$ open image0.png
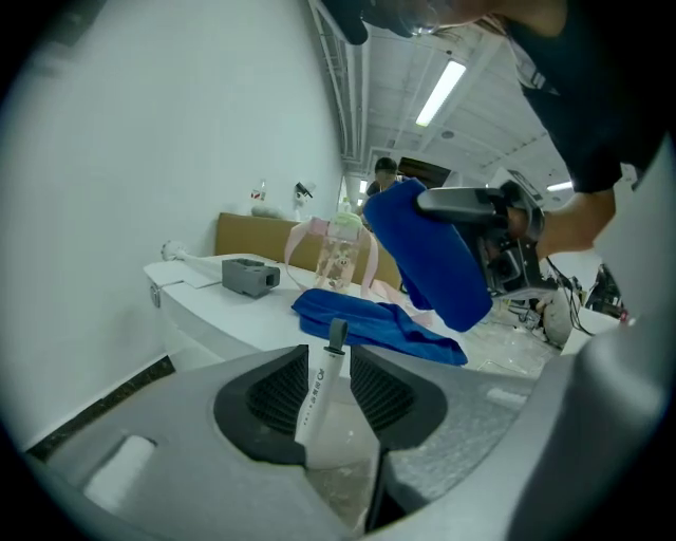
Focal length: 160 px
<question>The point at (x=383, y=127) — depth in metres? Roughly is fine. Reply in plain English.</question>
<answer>The point at (x=383, y=127) is at a depth of 2.4 m.</answer>
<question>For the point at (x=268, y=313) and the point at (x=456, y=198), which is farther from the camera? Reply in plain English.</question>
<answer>Looking at the point at (x=268, y=313) and the point at (x=456, y=198), the one further back is the point at (x=268, y=313).</answer>
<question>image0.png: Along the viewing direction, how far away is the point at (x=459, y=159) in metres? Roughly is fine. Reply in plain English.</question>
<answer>The depth of the point at (x=459, y=159) is 2.6 m.</answer>
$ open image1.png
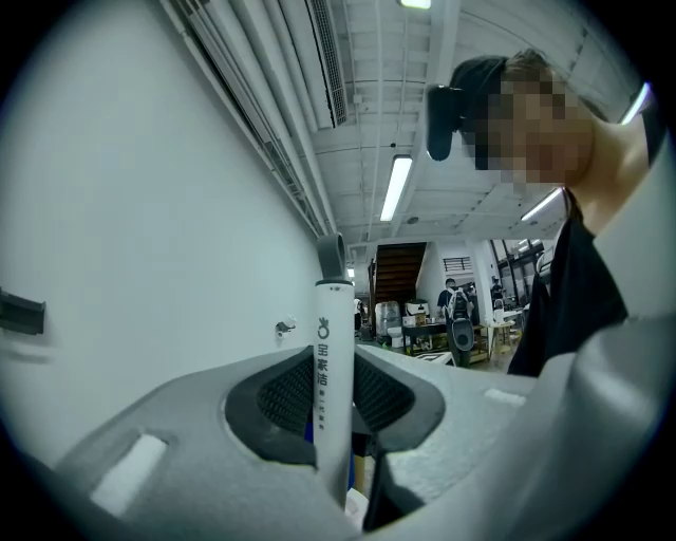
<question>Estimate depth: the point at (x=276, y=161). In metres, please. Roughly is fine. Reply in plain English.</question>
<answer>The distance between the lens and the point at (x=276, y=161) is 1.5 m.</answer>
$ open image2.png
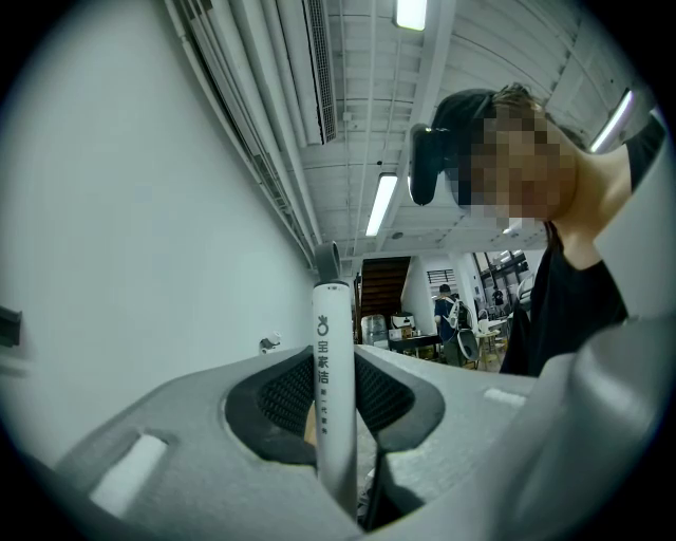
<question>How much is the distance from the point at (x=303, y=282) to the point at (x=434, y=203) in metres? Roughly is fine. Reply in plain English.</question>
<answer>The direct distance between the point at (x=303, y=282) and the point at (x=434, y=203) works out to 2.9 m.</answer>
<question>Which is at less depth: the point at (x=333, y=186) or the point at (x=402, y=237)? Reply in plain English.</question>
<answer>Between the point at (x=333, y=186) and the point at (x=402, y=237), the one closer to the camera is the point at (x=333, y=186).</answer>
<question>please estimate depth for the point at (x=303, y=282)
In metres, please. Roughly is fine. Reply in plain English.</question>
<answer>The point at (x=303, y=282) is at a depth of 3.4 m.</answer>
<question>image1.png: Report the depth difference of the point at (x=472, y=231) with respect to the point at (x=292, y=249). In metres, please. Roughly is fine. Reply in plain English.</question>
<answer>Relative to the camera, the point at (x=472, y=231) is deeper than the point at (x=292, y=249) by 1.1 m.</answer>
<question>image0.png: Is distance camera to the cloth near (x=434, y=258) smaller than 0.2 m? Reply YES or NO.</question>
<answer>YES</answer>
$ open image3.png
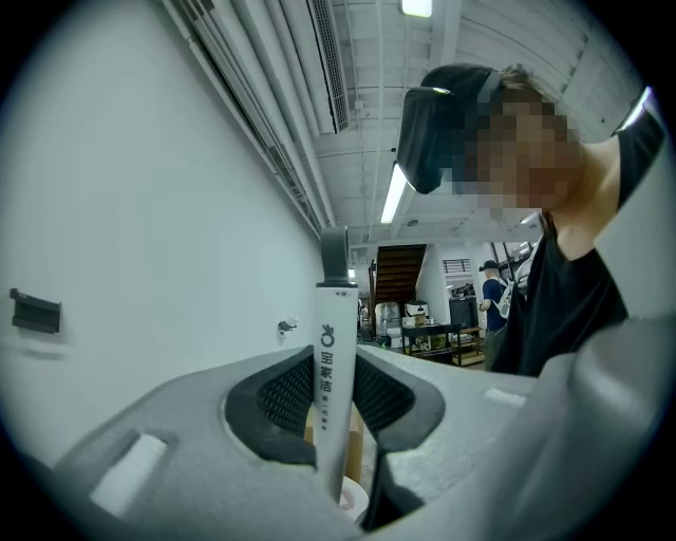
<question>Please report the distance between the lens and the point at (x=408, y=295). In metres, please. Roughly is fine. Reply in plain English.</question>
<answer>The z-distance from the camera to the point at (x=408, y=295) is 4.6 m.</answer>
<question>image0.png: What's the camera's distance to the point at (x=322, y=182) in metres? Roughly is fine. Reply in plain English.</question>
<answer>Looking through the camera, the point at (x=322, y=182) is about 2.3 m away.</answer>
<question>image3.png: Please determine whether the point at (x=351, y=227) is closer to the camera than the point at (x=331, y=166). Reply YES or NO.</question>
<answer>NO</answer>
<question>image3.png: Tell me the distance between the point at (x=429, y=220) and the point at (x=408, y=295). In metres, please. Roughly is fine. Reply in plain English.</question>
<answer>Measured in 3D, the distance from the point at (x=429, y=220) to the point at (x=408, y=295) is 2.4 m.</answer>
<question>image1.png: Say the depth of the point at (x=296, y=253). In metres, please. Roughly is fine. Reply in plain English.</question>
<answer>The point at (x=296, y=253) has a depth from the camera of 2.3 m.</answer>
